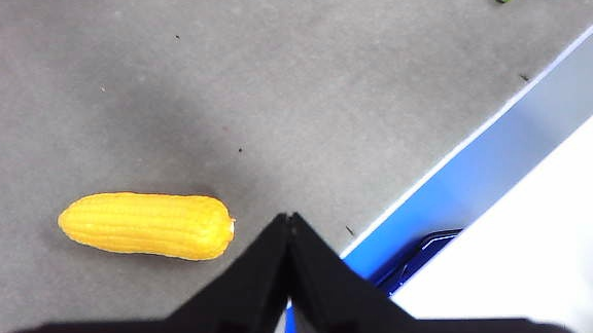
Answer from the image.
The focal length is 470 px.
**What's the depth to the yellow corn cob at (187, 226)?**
Roughly 0.337 m

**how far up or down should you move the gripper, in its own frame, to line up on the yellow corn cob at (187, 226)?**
0.109 m down

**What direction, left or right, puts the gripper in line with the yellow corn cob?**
Left

